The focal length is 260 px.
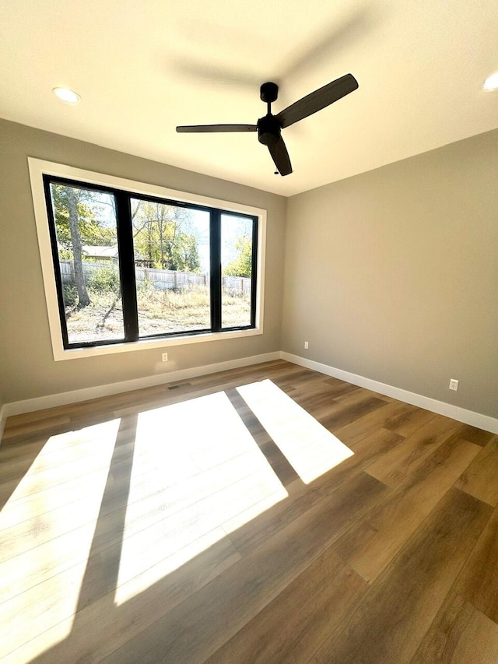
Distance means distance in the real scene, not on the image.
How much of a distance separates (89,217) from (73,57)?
1.38 m

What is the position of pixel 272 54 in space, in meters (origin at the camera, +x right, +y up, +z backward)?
(0.14, 1.62, -1.50)

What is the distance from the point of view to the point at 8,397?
2.45 metres

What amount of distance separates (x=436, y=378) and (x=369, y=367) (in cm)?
71

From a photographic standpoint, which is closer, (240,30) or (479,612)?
(479,612)

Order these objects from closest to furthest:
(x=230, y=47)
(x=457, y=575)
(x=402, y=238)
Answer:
(x=457, y=575), (x=230, y=47), (x=402, y=238)

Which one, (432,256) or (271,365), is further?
(271,365)

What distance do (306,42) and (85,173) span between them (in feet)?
7.24

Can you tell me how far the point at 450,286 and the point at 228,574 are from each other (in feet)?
9.36

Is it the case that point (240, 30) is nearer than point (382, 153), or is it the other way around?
point (240, 30)

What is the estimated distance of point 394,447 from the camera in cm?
209

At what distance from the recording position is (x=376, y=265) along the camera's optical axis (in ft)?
9.92

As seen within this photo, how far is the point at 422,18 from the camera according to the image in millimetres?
1277

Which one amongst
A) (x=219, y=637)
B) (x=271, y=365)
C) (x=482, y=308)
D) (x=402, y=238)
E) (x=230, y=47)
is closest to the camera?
(x=219, y=637)

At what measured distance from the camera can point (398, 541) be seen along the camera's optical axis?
1.34 m

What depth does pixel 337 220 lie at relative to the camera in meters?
3.38

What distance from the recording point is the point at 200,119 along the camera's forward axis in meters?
2.14

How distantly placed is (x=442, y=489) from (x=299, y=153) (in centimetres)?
307

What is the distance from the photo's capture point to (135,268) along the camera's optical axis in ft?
9.78

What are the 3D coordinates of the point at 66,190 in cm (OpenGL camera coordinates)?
(-182, 141, -256)

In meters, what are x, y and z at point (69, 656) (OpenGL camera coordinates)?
(-0.63, -1.14, -0.90)

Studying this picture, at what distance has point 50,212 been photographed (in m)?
2.49

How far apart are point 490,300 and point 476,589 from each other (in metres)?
2.13
